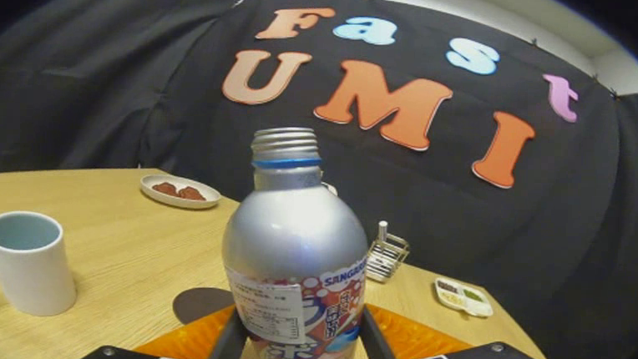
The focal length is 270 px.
1. Along the optical axis, what's the offset from the dark round coaster at (197, 304) to the small white dish at (463, 296)? Use millimeters. Answer in a sentence.
In this image, the small white dish at (463, 296) is behind the dark round coaster at (197, 304) by roughly 295 millimeters.
2. distance camera the wooden table at (129, 252)
Use millimeters. Answer in a sentence.
The wooden table at (129, 252) lies at roughly 294 millimeters from the camera.
3. So how far away from us is the silver aluminium bottle at (296, 235) in this picture? Use millimeters. Answer in a sentence.
The distance from the camera to the silver aluminium bottle at (296, 235) comes out to 98 millimeters.
